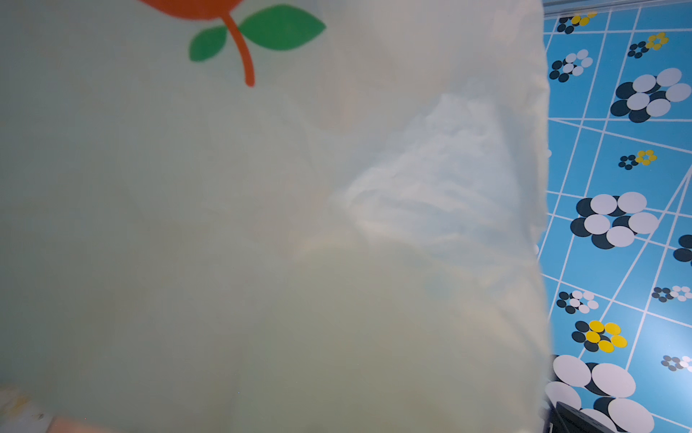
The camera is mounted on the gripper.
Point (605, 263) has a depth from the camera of 60.1 cm.
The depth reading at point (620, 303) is 59.2 cm.
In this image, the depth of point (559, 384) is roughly 68.4 cm.
